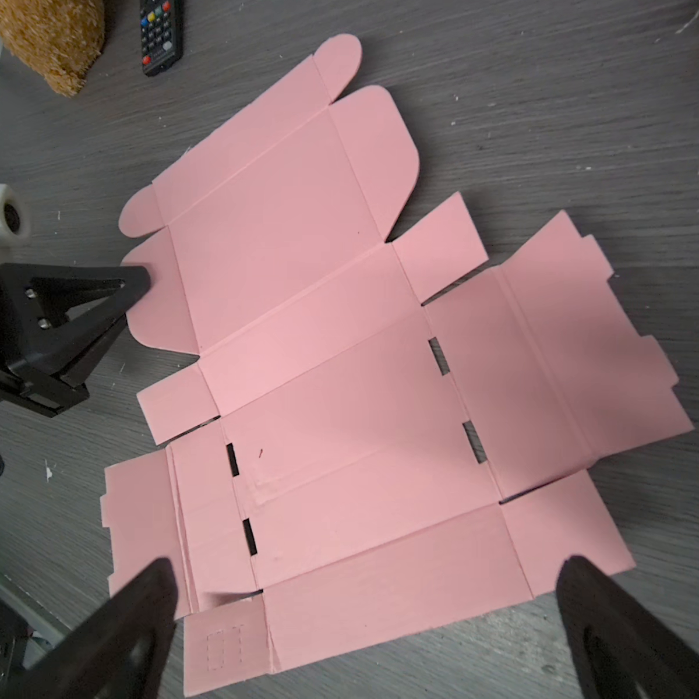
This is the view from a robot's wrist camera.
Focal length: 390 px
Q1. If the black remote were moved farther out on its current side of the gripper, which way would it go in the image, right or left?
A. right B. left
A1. B. left

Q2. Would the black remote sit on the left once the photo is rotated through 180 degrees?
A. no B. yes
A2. A. no

